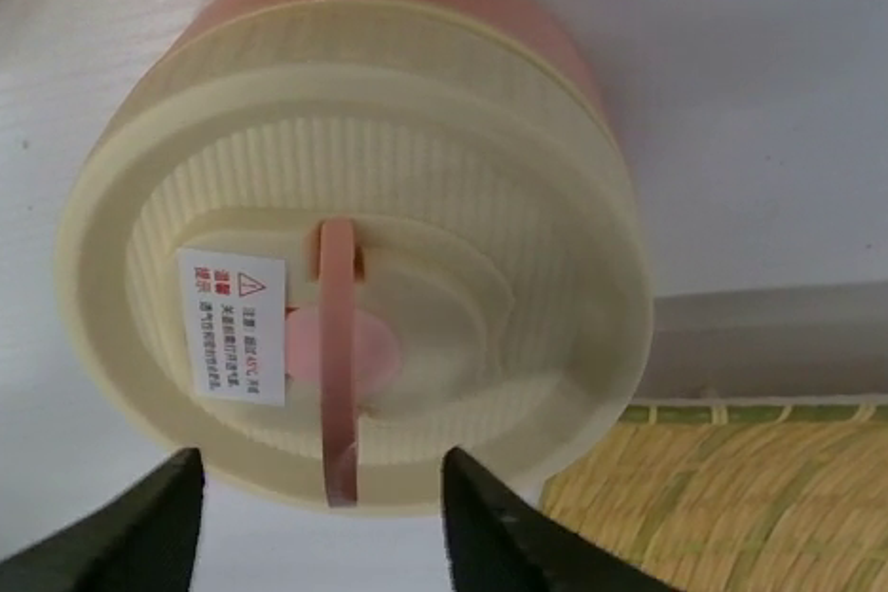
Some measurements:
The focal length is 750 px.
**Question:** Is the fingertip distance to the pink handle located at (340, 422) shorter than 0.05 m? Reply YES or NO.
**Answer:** YES

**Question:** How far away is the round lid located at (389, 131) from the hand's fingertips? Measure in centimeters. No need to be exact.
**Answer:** About 6 cm from the round lid located at (389, 131).

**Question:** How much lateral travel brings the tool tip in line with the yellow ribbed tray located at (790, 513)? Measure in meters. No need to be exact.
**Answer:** It comes to 0.16 m right.

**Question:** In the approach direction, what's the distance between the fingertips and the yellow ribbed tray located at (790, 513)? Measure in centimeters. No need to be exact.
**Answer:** Around 4 cm forward.

